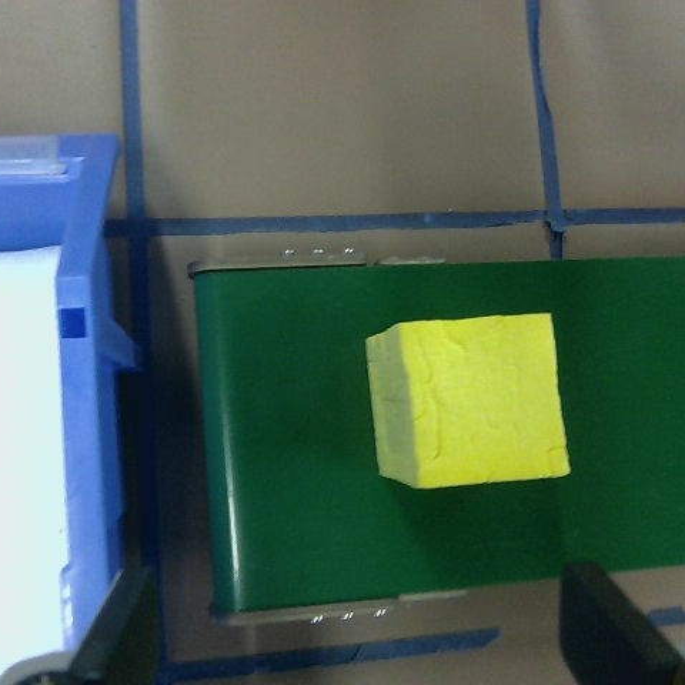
Q: How broad is the yellow block?
A: 7.6 cm
Q: Work out how far the yellow block is from the camera's viewpoint.
A: 24.7 cm
